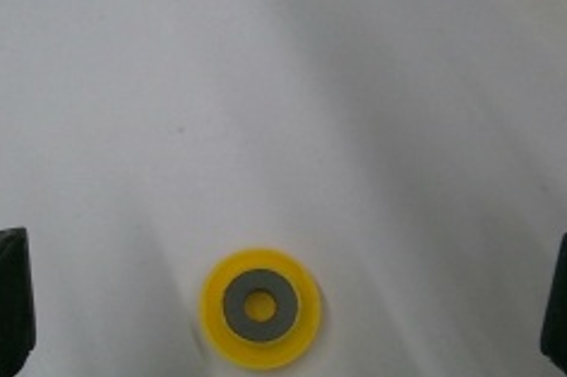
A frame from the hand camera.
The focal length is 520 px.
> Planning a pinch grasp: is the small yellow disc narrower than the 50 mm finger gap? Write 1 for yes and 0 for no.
1
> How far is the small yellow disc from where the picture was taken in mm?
123
